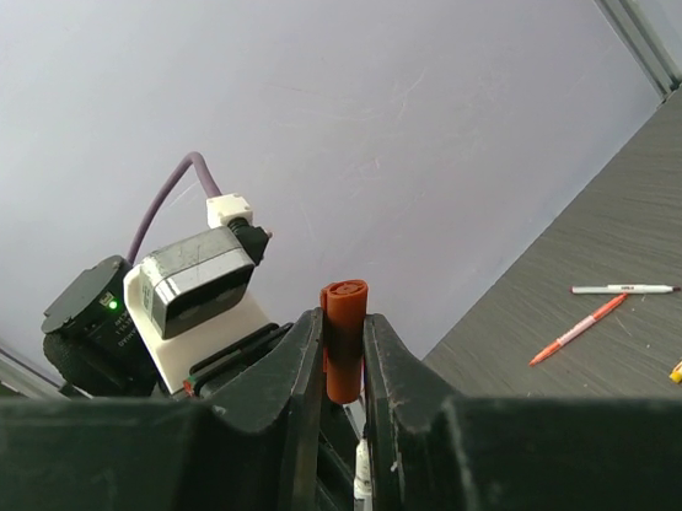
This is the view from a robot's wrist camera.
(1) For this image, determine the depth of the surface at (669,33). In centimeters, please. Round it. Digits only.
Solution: 73
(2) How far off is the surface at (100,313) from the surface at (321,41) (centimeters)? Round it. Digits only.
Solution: 56
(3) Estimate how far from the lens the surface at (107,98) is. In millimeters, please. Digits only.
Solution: 659
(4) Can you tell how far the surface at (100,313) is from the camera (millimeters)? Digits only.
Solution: 251
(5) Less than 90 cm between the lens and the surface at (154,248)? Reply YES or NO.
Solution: YES.
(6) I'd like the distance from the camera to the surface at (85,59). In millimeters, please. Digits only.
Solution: 644
